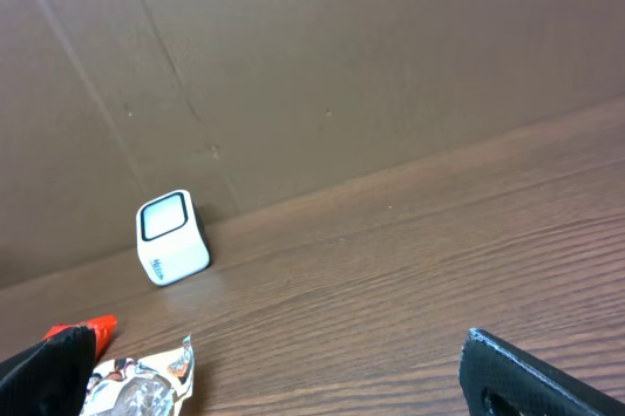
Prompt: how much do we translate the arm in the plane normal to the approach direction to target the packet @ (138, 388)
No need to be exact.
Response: Left 119 mm / down 206 mm

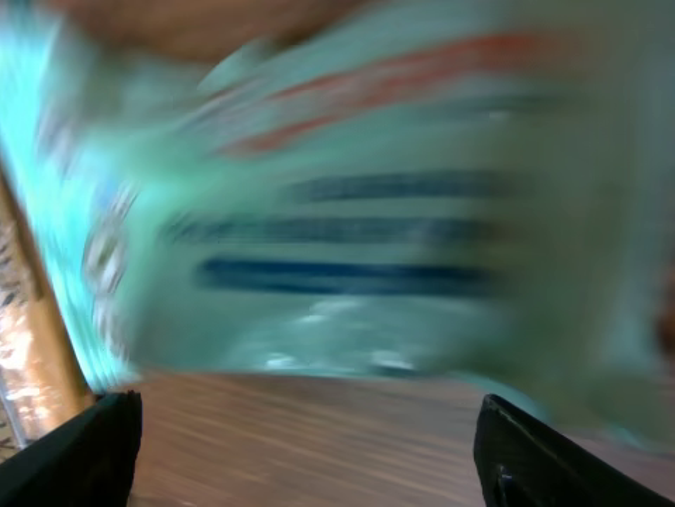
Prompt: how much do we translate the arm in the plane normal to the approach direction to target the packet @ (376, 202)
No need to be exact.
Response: Right 15 mm / up 41 mm

